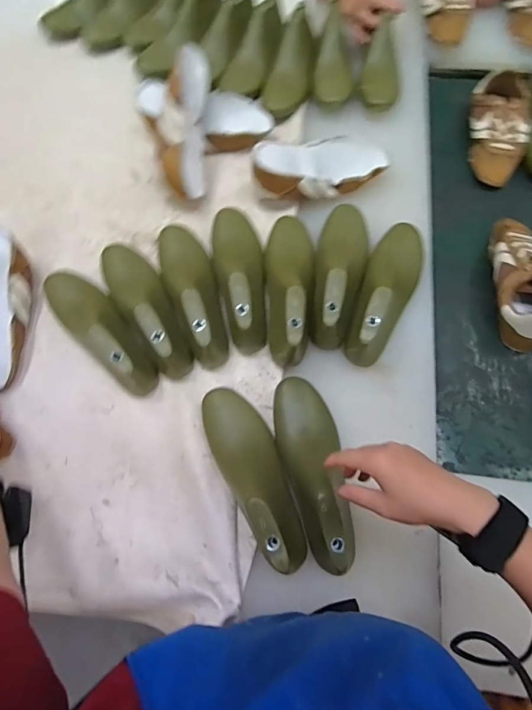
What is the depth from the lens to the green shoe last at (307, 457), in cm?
55.1
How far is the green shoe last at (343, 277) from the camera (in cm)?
65.4
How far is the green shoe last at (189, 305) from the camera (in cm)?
65.2
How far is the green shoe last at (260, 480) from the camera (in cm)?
54.8
